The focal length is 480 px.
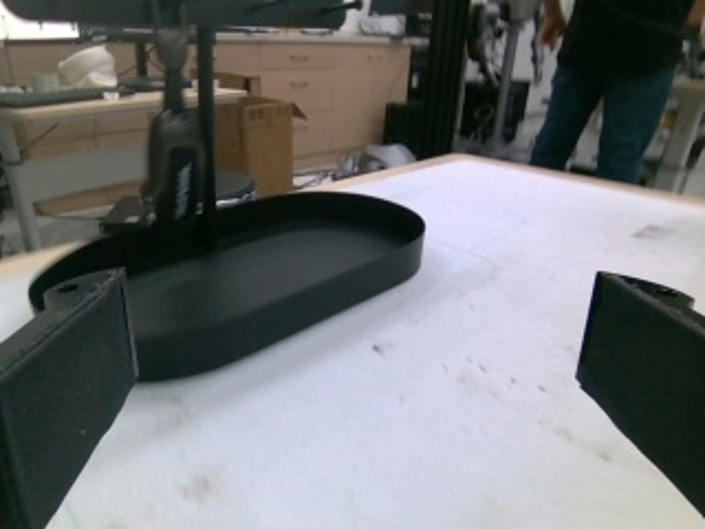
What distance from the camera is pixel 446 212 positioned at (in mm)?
524

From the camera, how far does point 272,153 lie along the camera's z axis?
227.6 cm

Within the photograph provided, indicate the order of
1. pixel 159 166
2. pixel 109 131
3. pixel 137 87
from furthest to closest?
pixel 109 131 > pixel 137 87 > pixel 159 166

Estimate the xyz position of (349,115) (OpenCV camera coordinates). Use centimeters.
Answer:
(-2.9, -98.2, 316.6)

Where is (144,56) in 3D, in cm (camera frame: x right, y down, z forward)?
(-82.4, -82.4, 181.5)

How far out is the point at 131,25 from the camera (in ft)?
0.90

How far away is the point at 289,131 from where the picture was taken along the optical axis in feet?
7.58

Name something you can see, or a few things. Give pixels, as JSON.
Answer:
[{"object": "person", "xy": [615, 76]}]

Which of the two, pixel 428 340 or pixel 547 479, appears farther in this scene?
pixel 428 340

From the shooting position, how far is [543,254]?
0.43 metres

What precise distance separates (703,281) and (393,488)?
335 mm

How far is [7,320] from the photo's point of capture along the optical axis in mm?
289

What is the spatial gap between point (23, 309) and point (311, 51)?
9.241ft

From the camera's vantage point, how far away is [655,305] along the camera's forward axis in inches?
3.18

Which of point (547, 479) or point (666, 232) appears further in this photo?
point (666, 232)

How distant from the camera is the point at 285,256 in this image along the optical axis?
39.2 cm

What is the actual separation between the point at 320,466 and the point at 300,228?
0.28 m

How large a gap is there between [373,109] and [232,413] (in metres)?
3.26
